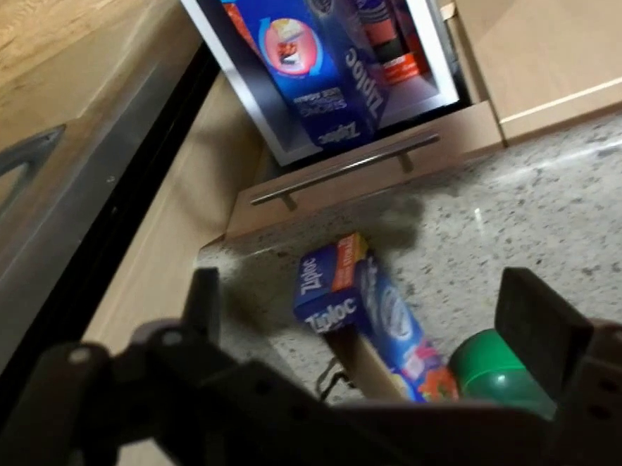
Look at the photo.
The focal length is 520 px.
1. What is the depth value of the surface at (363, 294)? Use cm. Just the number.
41.3
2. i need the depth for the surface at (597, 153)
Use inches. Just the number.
15.7
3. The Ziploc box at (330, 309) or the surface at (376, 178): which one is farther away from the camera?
surface at (376, 178)
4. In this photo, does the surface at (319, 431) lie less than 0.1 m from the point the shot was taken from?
Yep.
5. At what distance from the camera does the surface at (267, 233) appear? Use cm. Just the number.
49.6
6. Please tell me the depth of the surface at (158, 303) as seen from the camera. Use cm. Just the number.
44.7
